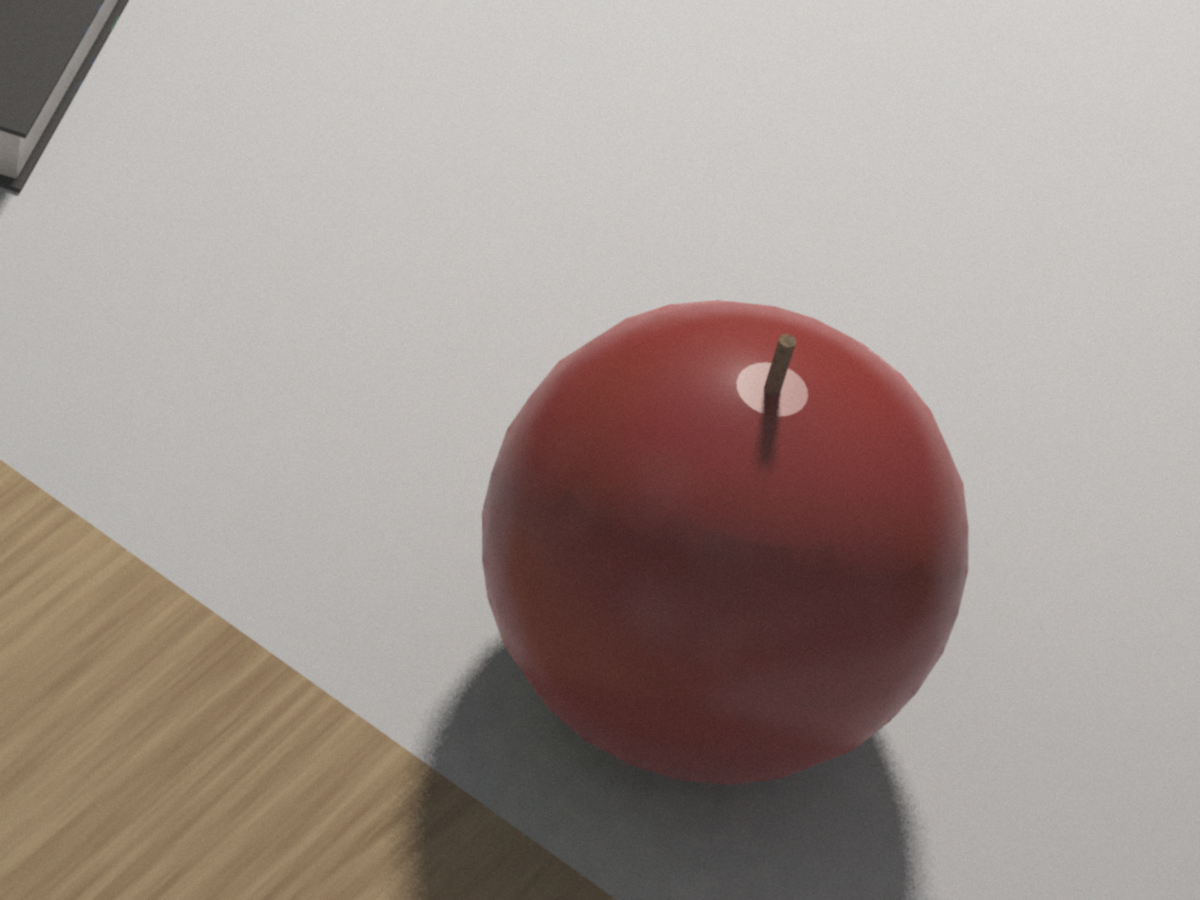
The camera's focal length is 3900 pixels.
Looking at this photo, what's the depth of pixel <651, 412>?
556 mm
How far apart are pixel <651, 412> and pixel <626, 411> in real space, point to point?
4 mm
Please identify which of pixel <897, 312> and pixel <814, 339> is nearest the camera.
pixel <814, 339>
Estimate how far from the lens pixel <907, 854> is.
592 mm
